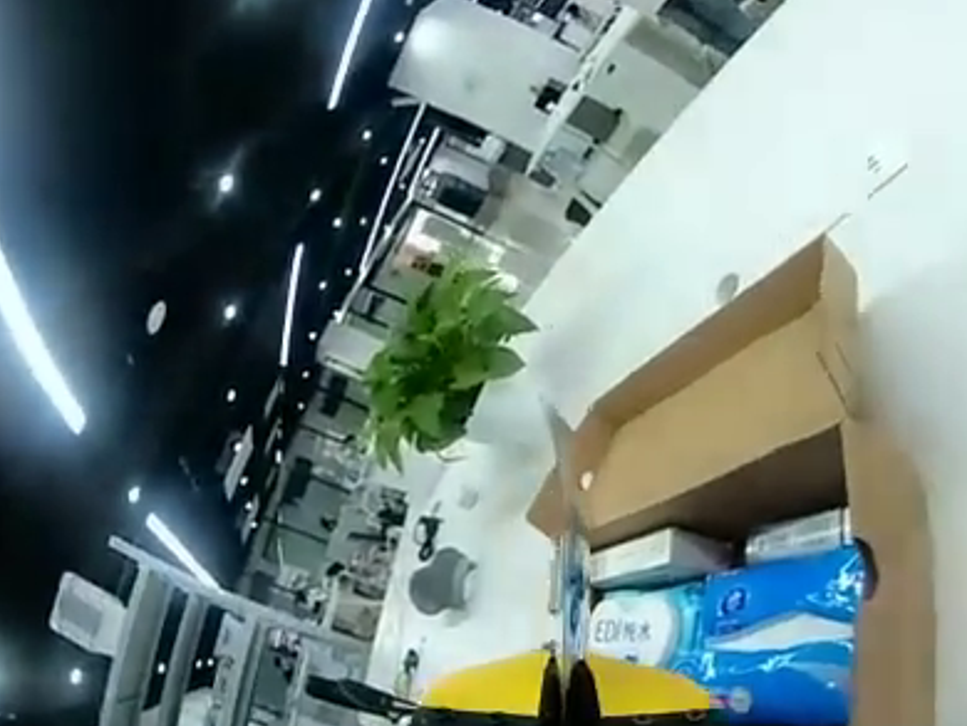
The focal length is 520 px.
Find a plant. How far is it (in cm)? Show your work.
Location: (430, 372)
Endpoints: (371, 443), (505, 291)
Apparent size = √((505 - 371)² + (443 - 291)²) = 203 px
True size ≈ 32.9 cm
Depth = focal length × true size / apparent size = 520 × 32.9 / 203 = 84.3 cm
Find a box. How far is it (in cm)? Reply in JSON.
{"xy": [745, 429], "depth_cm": 31.6}
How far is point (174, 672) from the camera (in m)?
2.408
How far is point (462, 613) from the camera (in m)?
0.894
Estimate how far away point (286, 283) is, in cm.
441.9
